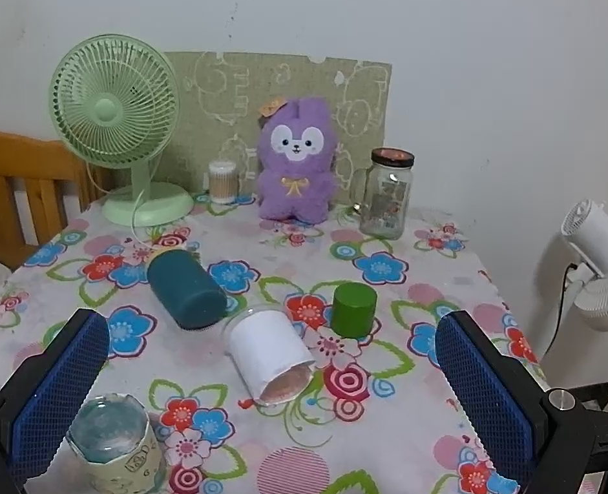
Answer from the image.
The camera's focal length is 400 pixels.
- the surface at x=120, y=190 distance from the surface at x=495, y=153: 0.77 m
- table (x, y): x=410, y=487
